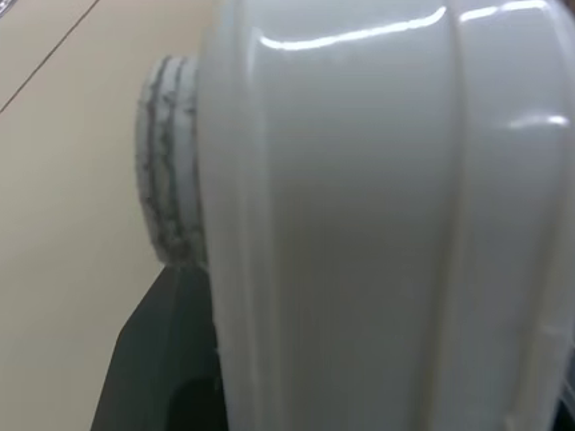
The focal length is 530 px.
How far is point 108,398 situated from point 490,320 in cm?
4.6

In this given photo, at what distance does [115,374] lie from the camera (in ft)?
0.213

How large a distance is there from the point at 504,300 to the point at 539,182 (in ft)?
0.047

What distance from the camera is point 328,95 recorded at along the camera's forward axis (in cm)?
5.8

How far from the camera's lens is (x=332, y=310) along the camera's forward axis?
63 millimetres

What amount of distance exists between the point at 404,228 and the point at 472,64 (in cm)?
2.0

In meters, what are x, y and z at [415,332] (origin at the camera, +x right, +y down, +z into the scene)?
(0.015, 0.014, 0.064)

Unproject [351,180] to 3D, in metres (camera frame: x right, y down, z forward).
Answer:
(0.007, -0.004, 0.058)

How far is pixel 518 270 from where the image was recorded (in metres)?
0.062

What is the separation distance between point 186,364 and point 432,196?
3.6 centimetres

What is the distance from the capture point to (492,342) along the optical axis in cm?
6.4

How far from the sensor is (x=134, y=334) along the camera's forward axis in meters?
0.068

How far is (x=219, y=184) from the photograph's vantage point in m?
0.060

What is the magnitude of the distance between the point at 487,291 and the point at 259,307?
2.6cm

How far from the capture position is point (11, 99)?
0.375 metres

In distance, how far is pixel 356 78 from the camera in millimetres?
58

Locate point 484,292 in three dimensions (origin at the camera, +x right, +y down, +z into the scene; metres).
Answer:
(0.023, 0.009, 0.062)

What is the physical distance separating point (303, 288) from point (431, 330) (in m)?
0.016
